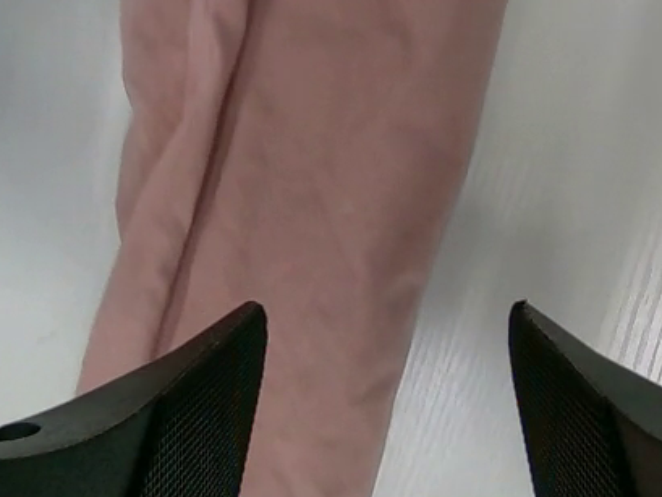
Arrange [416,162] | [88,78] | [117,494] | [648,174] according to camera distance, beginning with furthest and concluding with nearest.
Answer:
[88,78]
[416,162]
[648,174]
[117,494]

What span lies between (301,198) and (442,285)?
0.062 metres

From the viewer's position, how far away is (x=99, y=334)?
0.888ft

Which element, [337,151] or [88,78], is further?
[88,78]

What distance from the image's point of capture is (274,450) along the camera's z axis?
0.251 metres

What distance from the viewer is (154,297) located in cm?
26.0

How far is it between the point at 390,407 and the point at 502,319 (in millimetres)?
54

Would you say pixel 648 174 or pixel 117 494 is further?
pixel 648 174

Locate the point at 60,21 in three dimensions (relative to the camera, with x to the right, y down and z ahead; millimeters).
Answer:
(-114, -96, 277)

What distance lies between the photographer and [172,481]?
0.093 metres

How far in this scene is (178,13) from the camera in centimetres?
25.0

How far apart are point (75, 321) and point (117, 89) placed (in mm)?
102

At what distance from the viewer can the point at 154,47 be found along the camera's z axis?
254 mm

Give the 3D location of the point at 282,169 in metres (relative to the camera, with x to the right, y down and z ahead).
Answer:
(-0.018, -0.030, 0.242)

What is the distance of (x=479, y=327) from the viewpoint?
22.7 centimetres

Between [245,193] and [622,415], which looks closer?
[622,415]

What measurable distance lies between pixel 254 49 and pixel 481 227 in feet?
0.353

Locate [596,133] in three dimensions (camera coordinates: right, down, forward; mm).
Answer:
(90, -39, 207)

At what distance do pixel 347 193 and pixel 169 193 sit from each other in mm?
71

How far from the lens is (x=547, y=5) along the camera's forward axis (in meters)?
0.209

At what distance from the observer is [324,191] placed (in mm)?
240

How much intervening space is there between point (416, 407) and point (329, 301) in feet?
0.169

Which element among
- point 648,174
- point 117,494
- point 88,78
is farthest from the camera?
point 88,78
